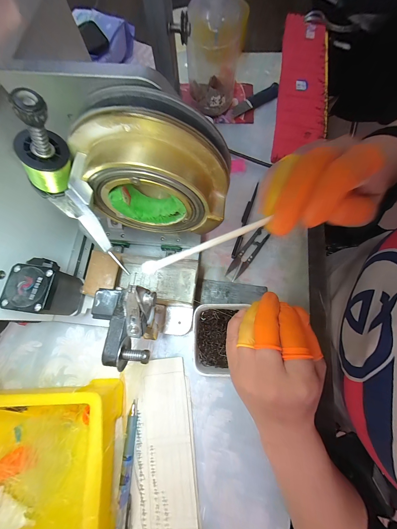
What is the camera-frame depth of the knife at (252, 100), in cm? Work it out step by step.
Edges: (231, 116), (278, 88)
Actual size across the view ≈ 9.8 cm
Size in the image = √((278 − 231)² + (116 − 88)²) = 55 px
Focal length ≈ 210 px
Distance = focal length × actual size / size in the image = 210 × 9.8 / 55 = 37.4 cm
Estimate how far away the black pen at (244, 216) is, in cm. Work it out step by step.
Edges: (257, 182), (234, 258)
Actual size across the view ≈ 11.8 cm
Size in the image = √((257 − 234)² + (258 − 182)²) = 79 px
Distance = focal length × actual size / size in the image = 210 × 11.8 / 79 = 31.4 cm
